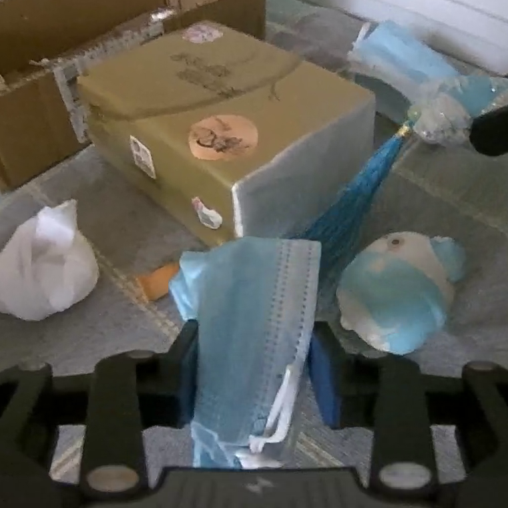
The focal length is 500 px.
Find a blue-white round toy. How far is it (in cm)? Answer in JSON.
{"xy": [396, 291], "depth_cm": 17.8}
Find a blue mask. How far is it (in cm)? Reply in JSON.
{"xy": [251, 291], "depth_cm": 14.7}
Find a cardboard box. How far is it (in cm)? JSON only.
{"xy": [91, 14], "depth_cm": 38.5}
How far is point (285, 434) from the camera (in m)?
0.13
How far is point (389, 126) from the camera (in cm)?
31.0
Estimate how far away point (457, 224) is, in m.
0.25
